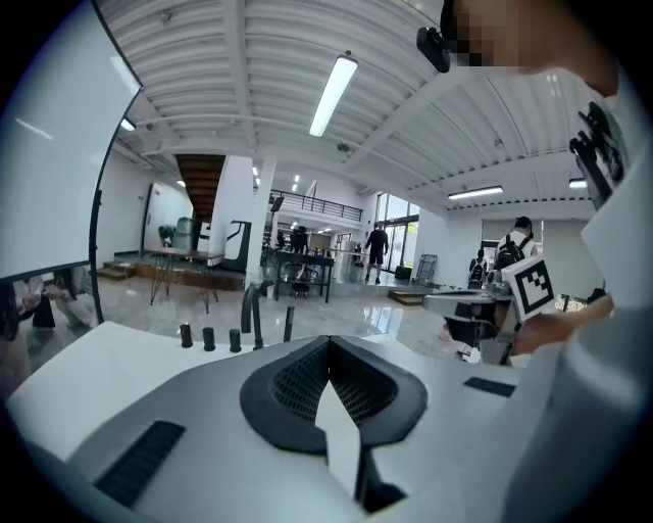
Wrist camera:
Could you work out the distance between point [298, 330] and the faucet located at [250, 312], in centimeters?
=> 164.7 centimeters.
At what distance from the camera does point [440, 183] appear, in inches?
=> 113.4 inches.
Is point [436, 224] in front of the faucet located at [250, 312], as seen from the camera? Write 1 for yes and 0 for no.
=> 0
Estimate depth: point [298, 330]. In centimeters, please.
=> 183.5 centimeters.
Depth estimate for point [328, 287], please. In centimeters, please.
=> 292.2 centimeters.
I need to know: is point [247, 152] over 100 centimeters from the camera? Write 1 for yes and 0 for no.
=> 1
